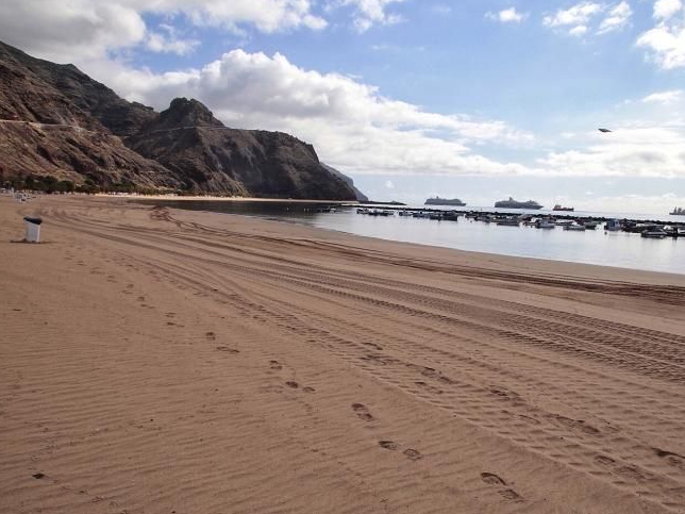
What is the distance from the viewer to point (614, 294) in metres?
15.9

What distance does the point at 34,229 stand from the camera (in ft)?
62.7

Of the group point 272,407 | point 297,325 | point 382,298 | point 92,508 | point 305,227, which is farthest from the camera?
point 305,227

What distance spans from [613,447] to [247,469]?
3.68 meters

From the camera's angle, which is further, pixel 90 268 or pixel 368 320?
pixel 90 268

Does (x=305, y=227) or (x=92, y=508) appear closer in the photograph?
(x=92, y=508)

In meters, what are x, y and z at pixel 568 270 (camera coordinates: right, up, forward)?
(11.44, -0.72, 24.14)

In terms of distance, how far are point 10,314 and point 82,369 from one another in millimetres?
3298

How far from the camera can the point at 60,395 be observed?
5.56 meters

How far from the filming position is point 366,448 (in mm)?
4726

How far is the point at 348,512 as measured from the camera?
3.73 meters

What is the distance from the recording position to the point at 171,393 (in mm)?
5860

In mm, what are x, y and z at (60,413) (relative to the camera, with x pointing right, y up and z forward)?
(-2762, -1549, 5142)

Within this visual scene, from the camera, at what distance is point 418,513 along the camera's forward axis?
374 centimetres

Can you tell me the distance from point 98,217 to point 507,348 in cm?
3902

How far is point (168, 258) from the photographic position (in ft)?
60.3

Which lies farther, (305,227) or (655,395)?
(305,227)

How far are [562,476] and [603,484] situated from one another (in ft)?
1.15

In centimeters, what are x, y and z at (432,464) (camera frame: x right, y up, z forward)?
(84, -191, 448)

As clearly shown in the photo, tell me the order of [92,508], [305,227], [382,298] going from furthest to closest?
[305,227]
[382,298]
[92,508]

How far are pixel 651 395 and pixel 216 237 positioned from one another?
1031 inches

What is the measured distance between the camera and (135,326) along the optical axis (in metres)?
8.67

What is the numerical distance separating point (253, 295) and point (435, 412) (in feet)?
24.6
